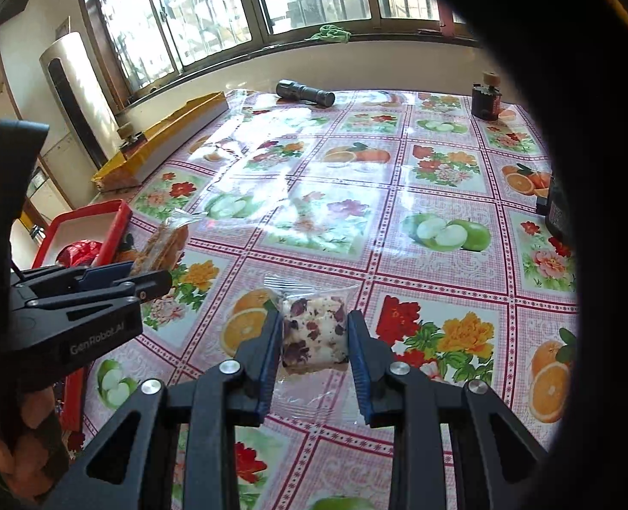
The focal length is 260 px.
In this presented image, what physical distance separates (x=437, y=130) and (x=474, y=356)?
0.34m

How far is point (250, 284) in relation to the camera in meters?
0.23

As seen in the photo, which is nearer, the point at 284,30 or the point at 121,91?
the point at 284,30

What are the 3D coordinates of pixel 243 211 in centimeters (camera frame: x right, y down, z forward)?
(-8.1, -5.1, 29.4)

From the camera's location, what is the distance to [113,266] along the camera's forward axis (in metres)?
0.16

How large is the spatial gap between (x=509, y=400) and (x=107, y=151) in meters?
2.21

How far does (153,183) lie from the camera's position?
1.126 ft

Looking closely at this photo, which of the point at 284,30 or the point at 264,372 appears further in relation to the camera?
the point at 284,30

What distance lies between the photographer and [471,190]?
0.820 feet

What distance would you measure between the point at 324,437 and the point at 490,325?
0.14 metres

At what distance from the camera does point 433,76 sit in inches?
33.72

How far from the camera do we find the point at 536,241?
18.9 cm

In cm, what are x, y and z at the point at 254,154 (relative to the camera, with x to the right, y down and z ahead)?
(-9.4, -15.8, 38.7)

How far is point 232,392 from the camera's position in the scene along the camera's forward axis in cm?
7.0

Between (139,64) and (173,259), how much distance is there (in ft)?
6.98

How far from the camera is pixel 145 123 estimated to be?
1.48 meters

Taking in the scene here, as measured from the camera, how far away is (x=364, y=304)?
0.19 meters

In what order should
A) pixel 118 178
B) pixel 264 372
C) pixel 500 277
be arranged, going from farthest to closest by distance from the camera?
pixel 118 178 > pixel 500 277 > pixel 264 372

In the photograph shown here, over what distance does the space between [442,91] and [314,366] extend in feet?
4.04

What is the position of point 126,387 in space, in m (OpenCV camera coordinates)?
(-0.172, 0.123, 0.174)

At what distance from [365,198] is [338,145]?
134 mm

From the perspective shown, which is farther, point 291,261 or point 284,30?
point 284,30

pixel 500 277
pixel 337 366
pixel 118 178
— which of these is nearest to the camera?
pixel 337 366
